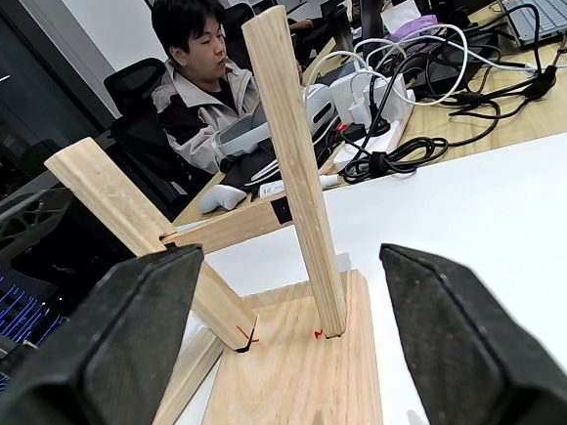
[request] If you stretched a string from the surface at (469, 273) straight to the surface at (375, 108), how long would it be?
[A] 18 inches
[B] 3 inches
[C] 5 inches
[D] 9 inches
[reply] A
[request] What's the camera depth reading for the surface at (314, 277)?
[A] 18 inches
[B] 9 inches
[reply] B
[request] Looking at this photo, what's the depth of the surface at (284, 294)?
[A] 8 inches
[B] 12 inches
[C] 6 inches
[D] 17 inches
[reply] B
